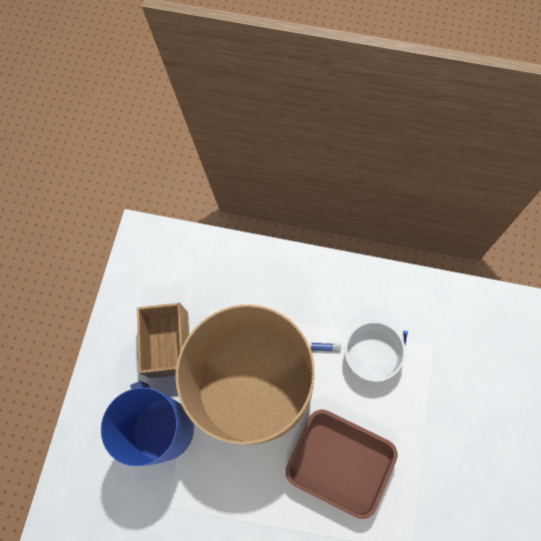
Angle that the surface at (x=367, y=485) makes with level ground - 0 degrees
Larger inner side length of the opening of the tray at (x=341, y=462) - 15 cm
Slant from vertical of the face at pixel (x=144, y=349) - 1 degree
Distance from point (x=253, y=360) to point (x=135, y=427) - 23 cm
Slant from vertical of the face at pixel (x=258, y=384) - 90 degrees
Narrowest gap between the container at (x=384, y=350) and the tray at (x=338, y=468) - 7 cm
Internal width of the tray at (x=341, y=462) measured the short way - 12 cm
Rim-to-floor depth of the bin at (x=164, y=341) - 7 cm
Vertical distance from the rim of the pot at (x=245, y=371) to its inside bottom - 17 cm
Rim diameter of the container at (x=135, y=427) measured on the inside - 11 cm
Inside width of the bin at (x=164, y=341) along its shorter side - 7 cm
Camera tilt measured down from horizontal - 73 degrees
